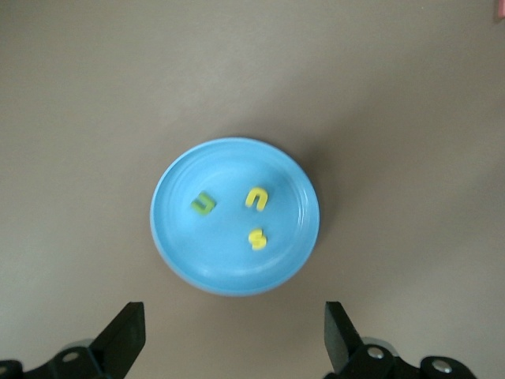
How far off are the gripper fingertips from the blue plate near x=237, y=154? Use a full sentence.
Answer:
The distance from the fingertips to the blue plate near x=237, y=154 is 21.3cm.
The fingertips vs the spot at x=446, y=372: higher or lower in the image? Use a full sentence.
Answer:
In the image, the fingertips appear higher than the spot at x=446, y=372.
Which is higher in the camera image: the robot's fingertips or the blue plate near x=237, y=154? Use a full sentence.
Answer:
In the camera image, the blue plate near x=237, y=154 appears higher than the robot's fingertips.
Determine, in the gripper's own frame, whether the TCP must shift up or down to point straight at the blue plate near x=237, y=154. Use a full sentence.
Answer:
In the gripper's own frame, pointing straight at the blue plate near x=237, y=154 requires the gripper to move up.
